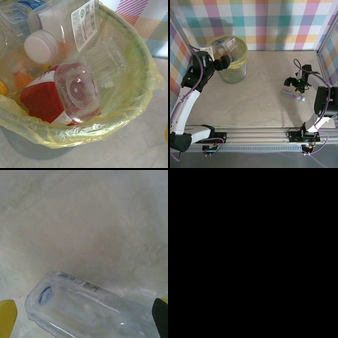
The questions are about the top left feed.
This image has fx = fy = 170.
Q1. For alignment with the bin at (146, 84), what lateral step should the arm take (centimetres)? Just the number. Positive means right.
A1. +8.8

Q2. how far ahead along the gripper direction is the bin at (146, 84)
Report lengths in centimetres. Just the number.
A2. 12.0

